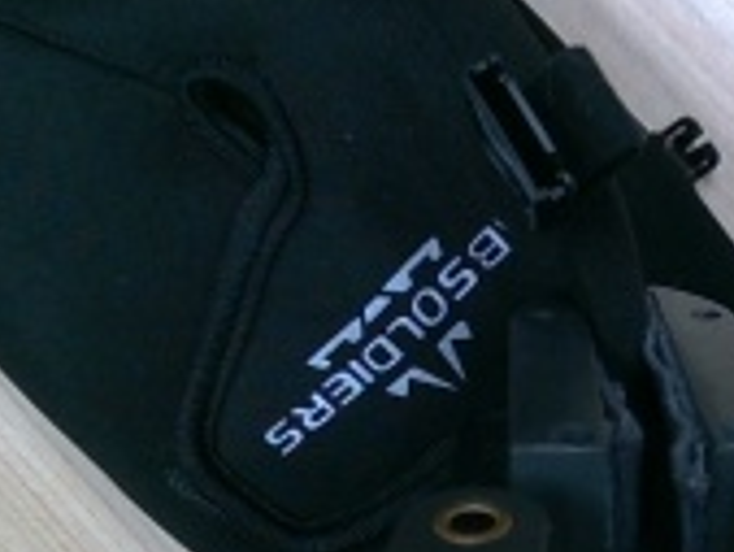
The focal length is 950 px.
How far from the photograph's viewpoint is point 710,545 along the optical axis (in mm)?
71

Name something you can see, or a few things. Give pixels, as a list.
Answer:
- glove [54,106]

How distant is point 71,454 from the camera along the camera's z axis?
19.5 cm

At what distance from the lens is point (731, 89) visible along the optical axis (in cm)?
17.1

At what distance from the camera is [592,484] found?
0.071 metres
